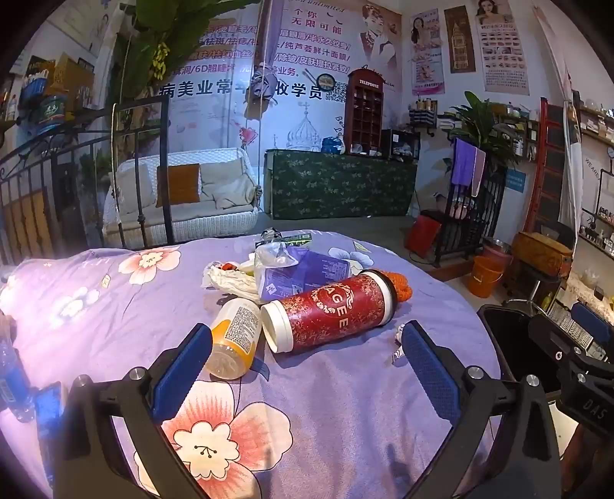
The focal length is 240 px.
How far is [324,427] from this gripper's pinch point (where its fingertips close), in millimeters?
141

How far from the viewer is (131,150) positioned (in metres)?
1.559

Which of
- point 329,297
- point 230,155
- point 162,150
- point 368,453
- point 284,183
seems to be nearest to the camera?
point 368,453

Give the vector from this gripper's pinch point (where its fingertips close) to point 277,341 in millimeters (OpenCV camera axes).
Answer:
(-34, 56, 116)

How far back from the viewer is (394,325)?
33.1 centimetres

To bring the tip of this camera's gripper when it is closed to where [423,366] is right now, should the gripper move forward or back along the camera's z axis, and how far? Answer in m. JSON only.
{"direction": "back", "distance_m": 0.047}

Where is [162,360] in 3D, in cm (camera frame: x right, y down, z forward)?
(-5.6, 3.9, 7.2)

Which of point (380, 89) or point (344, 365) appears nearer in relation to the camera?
point (344, 365)

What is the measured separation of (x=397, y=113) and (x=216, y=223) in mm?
2958

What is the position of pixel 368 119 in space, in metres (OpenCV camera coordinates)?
(0.771, -1.789, 2.604)

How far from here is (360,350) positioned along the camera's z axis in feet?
0.922

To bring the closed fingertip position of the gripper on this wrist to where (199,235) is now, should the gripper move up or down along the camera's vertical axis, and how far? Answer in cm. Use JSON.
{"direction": "up", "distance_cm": 18.1}

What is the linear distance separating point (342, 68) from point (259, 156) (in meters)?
1.611

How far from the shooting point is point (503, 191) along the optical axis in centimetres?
170.0

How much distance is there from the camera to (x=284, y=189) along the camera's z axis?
7.690 feet

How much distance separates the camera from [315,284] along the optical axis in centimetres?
36.5

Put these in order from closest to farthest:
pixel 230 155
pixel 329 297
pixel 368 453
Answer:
pixel 368 453 → pixel 329 297 → pixel 230 155

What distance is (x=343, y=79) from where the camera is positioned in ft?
7.698

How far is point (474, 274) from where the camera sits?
1.534m

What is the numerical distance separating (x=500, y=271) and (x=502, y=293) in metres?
0.247

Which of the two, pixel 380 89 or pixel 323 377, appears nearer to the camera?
pixel 323 377

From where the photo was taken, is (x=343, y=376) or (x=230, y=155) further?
(x=230, y=155)

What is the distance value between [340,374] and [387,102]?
349.5cm

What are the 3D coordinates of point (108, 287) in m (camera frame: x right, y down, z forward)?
(-0.419, 0.060, 0.357)

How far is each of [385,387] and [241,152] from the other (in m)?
1.973

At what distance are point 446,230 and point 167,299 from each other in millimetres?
1848

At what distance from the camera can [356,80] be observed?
7.506ft
